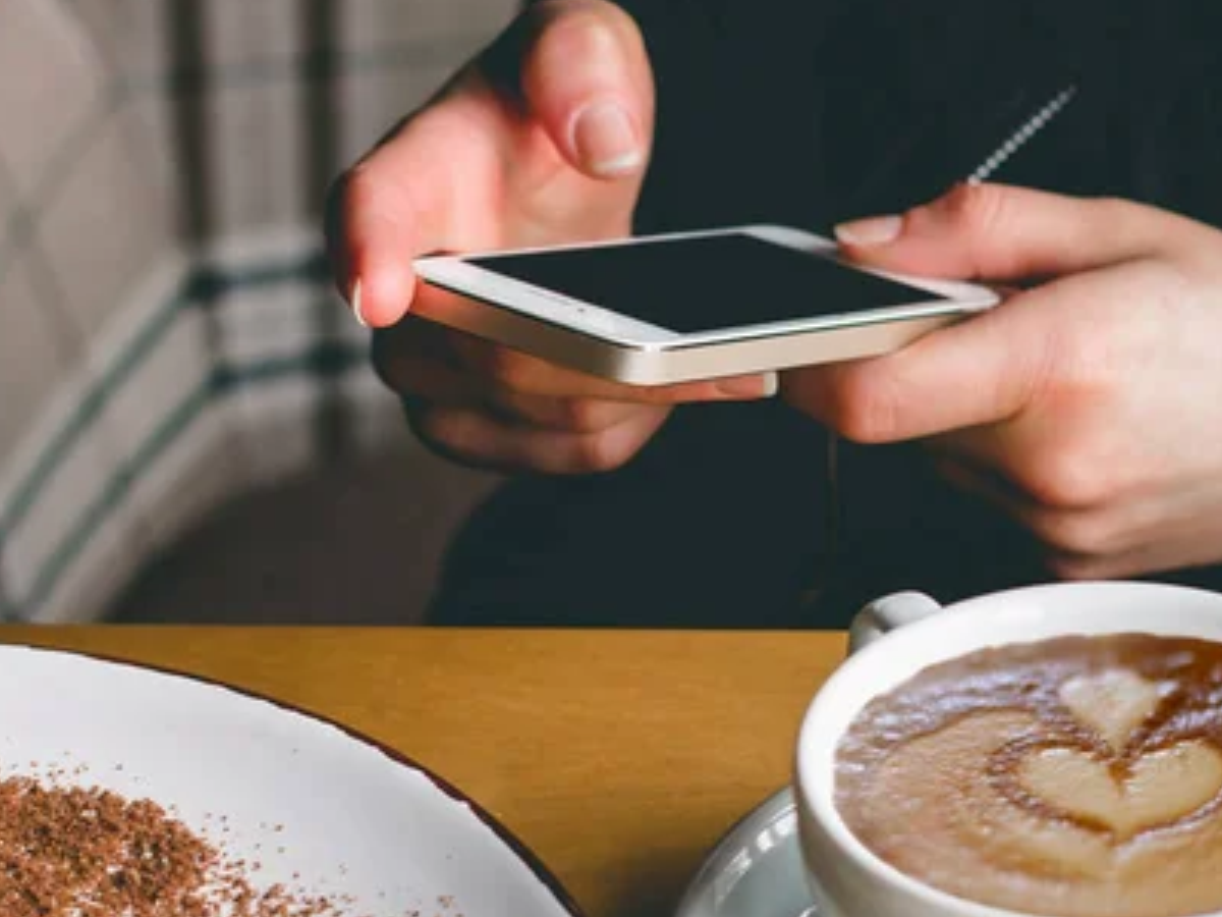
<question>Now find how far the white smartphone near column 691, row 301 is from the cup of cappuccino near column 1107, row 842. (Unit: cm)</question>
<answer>approx. 20.1cm</answer>
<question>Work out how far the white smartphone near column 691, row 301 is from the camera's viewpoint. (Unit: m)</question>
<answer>approx. 0.614m</answer>
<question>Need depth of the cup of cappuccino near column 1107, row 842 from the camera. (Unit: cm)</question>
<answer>approx. 45.3cm</answer>
